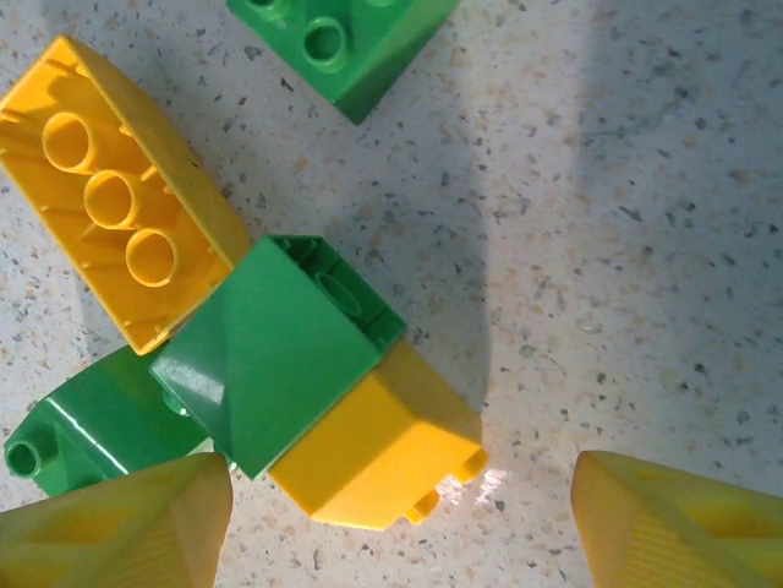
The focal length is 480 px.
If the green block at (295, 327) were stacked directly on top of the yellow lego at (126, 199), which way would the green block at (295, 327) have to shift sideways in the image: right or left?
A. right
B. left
B.
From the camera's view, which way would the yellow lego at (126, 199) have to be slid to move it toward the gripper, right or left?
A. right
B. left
A.
